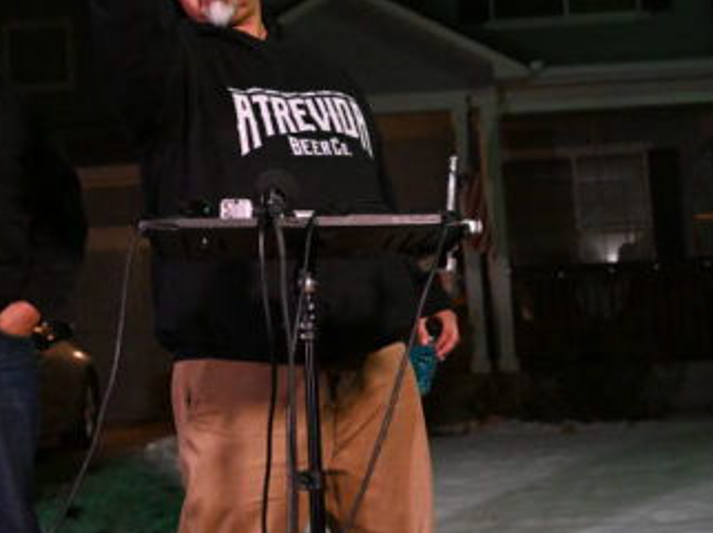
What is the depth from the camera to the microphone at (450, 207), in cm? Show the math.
Edges: (452, 154), (449, 275)
Actual span parallel to the image plane ≈ 22.6 cm
Span in the image = sqrt((452 - 449)^2 + (275 - 154)^2) = 121 px
Focal length ≈ 950 px
Distance from the camera = focal length * actual span / span in the image = 950 * 22.6 / 121 = 177.4 cm
